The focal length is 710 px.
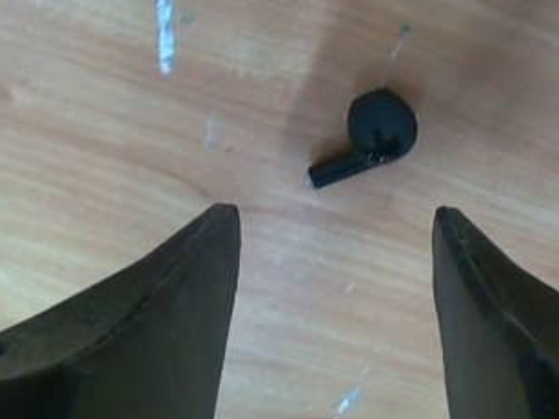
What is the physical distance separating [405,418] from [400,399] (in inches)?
0.43

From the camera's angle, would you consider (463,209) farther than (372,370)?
No

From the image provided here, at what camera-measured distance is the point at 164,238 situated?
0.647ft

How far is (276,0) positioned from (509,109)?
57 mm

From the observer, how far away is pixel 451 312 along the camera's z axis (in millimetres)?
120

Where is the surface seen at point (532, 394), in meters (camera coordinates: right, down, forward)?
(0.024, 0.017, 0.066)

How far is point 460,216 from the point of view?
0.136 meters

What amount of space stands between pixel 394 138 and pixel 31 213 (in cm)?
10.2

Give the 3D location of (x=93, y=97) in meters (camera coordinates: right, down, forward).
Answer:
(-0.043, -0.026, 0.168)

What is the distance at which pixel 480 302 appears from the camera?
94 millimetres

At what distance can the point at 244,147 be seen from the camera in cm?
17.2

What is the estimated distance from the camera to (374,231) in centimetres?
18.5

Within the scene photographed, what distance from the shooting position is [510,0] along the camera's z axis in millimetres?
136

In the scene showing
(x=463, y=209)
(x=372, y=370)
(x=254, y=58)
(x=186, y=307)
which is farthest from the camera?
(x=372, y=370)

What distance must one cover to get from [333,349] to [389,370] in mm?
20

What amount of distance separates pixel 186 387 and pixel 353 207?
0.263ft

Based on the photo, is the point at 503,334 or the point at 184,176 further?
the point at 184,176

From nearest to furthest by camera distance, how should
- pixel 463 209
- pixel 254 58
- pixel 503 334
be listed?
pixel 503 334 → pixel 254 58 → pixel 463 209

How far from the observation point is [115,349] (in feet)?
0.268

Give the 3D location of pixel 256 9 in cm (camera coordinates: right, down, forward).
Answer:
(-0.5, -4.2, 14.6)

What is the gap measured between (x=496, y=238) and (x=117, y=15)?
107 millimetres

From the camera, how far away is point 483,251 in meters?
0.115

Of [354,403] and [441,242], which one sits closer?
[441,242]
